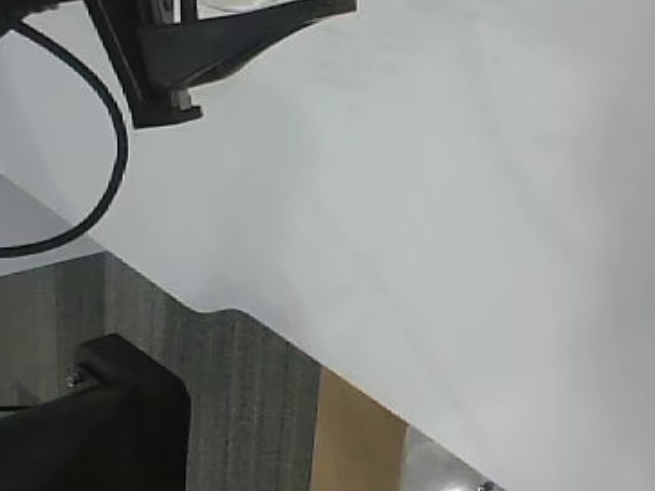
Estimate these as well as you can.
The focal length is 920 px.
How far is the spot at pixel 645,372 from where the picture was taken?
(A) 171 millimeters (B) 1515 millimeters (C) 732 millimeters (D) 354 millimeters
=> (D)
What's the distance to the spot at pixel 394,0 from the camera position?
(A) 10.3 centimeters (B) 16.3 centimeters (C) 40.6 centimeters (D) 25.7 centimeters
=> (C)
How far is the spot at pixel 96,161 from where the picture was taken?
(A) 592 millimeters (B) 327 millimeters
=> (A)
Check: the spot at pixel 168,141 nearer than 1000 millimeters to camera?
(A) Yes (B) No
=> (A)
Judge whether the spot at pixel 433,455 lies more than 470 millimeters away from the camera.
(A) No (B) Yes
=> (B)
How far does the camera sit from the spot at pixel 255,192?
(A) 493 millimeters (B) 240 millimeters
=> (A)
